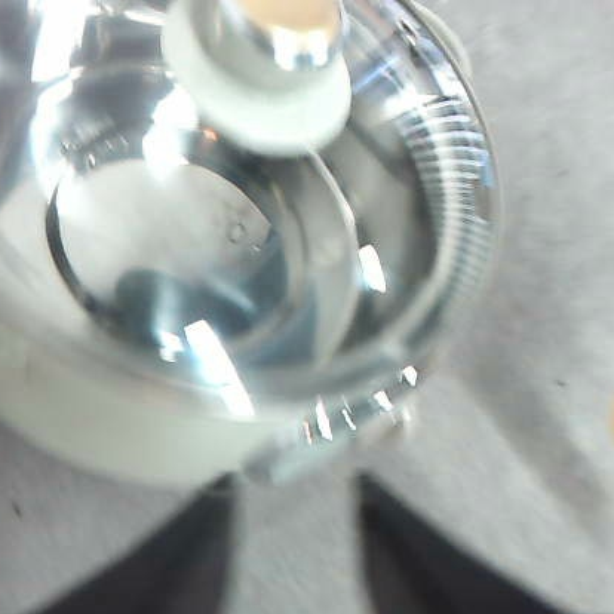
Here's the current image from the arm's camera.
Input: To grab the knob located at [255, 65], do I steer left or right?
Output: Left for the knob located at [255, 65].
Input: Given the wrist camera frame, should the end effector be moved up or down to point directly at the knob located at [255, 65]?
Output: Go up to aim at the knob located at [255, 65].
Input: Tell me whether the jaws would still fall short of the knob located at [255, 65] once pushed 23 centimetres along their axis.
Output: no
